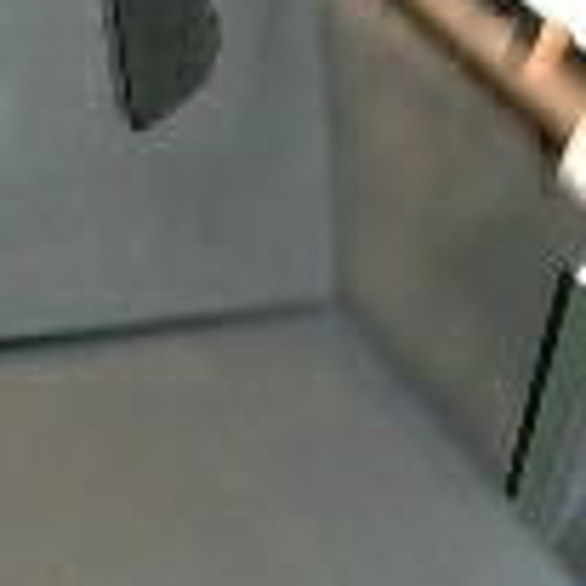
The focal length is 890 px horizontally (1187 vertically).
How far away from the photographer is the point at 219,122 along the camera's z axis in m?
0.573

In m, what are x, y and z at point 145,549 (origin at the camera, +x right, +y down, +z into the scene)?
(-0.065, 0.085, 0.384)

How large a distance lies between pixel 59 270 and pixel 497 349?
29.2cm

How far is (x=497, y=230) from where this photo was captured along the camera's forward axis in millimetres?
604

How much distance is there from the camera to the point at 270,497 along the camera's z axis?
1.501ft

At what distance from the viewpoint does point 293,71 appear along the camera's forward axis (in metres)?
0.646

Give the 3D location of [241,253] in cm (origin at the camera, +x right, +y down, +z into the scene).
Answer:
(-3.3, -1.8, 57.6)

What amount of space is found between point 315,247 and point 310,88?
88 millimetres

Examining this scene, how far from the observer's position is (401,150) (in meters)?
0.645

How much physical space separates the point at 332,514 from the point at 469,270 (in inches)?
7.68

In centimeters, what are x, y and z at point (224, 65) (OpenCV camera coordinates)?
(-4.4, -10.8, 58.8)

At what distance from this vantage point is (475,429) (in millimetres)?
594

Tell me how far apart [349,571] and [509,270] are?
0.222 metres

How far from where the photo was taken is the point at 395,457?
55.1 centimetres

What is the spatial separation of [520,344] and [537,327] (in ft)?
0.045

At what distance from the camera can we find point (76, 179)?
1.553 feet

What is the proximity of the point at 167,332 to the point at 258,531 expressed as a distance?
0.122 m

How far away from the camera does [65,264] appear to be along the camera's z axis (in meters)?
0.460
